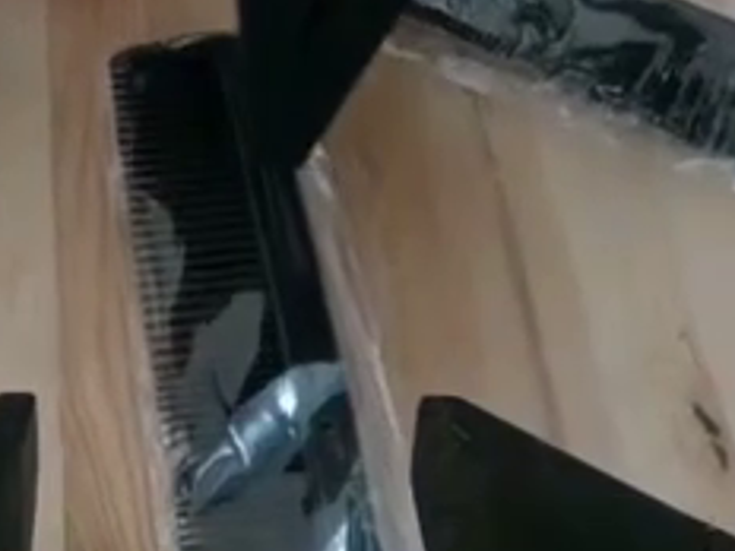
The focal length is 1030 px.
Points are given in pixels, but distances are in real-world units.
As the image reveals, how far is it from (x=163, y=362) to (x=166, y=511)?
24 millimetres

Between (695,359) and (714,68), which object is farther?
(714,68)

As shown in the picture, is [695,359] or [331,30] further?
[695,359]

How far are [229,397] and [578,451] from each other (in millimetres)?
55

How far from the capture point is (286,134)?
0.163 meters

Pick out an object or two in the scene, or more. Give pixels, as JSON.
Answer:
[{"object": "clear sleeve", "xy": [255, 432]}]

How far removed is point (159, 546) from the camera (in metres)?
0.150

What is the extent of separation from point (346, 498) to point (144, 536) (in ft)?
0.102

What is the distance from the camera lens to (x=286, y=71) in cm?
15.6

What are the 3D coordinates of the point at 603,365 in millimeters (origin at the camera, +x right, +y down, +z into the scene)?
(37, 15, 179)

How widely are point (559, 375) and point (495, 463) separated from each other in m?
0.087

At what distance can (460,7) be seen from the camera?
0.204m

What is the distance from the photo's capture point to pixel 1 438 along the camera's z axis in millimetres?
87

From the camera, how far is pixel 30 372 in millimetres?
157

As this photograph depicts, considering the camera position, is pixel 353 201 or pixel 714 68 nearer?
pixel 353 201

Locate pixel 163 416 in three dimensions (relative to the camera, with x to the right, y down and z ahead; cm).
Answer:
(-3.2, 2.2, 15.8)

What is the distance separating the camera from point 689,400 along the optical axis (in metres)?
0.180

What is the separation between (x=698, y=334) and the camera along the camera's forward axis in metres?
0.186
